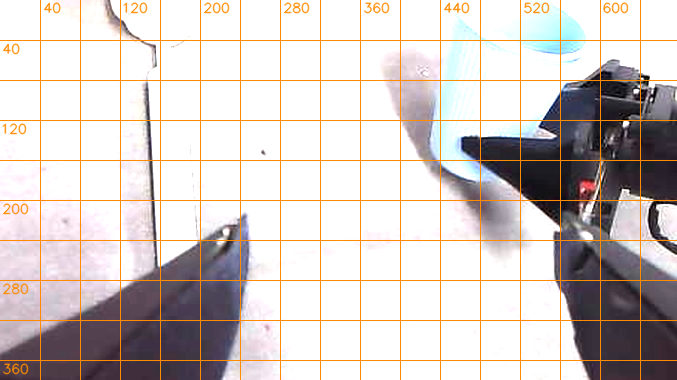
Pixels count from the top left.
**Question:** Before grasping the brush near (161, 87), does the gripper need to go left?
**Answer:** Yes

